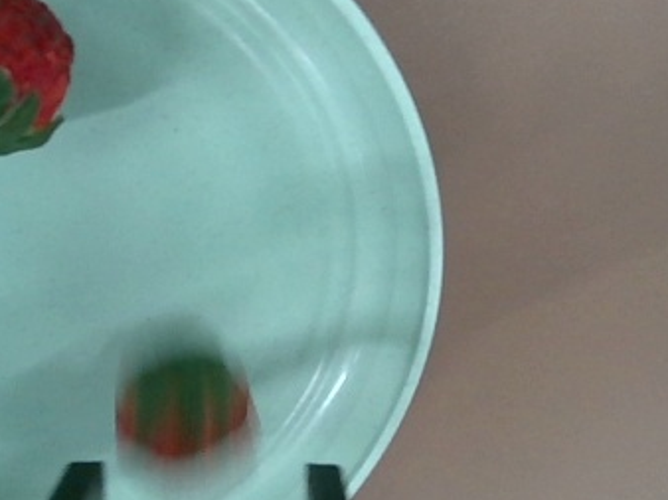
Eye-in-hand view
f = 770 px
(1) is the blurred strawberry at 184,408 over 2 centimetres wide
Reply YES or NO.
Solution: YES
